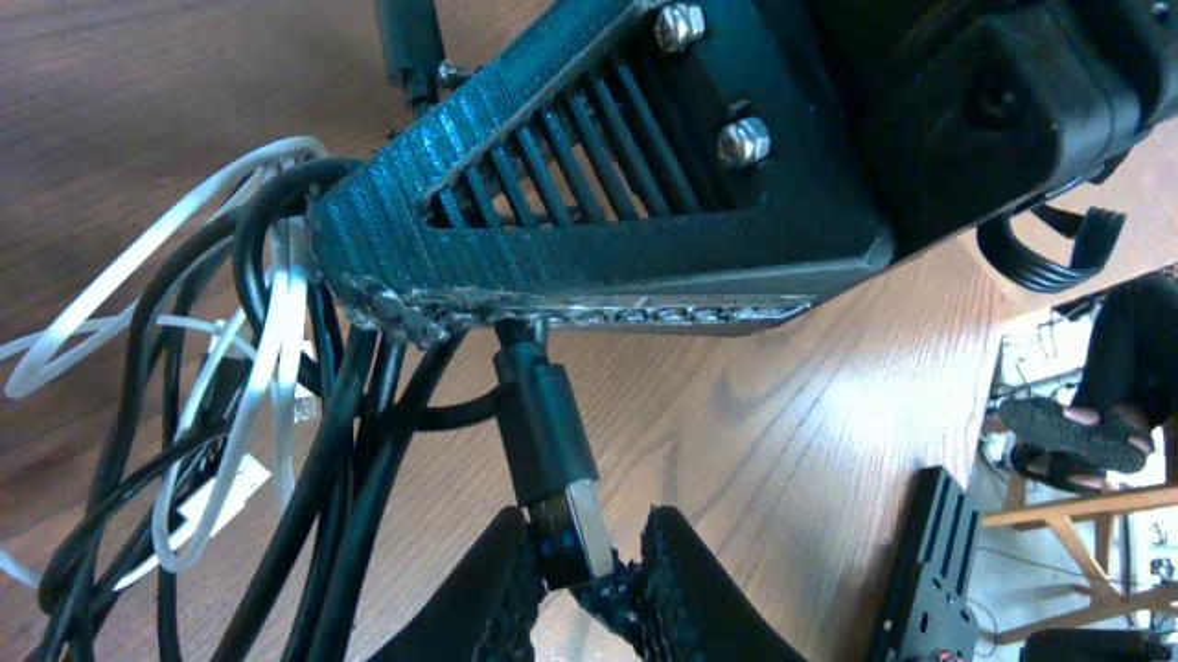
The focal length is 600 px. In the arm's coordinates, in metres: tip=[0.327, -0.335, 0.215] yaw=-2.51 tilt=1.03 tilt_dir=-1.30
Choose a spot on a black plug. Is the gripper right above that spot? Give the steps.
Black plug: at (549, 447)
Where the gripper would land: (588, 543)
Error right in the image ≈ -0.014 m
Error up in the image ≈ 0.011 m
Image right, in the arm's axes = (cos(yaw), sin(yaw)) = (cos(-2.51), sin(-2.51)) = (-0.807, -0.590)
Image up, in the arm's axes = (-sin(yaw), cos(yaw)) = (0.590, -0.807)
Move = error right × image right + error up × image up = -0.014 × (-0.807, -0.590) + 0.011 × (0.590, -0.807) = (0.018, -0.001) m
Goal = tip + move = (0.327, -0.335) + (0.018, -0.001) = (0.345, -0.336) m
Length of the move = √(0.018² + (-0.001)²) = 0.018 m
Lined up (within 0.02 m)? 0.018 < 0.02, so yes
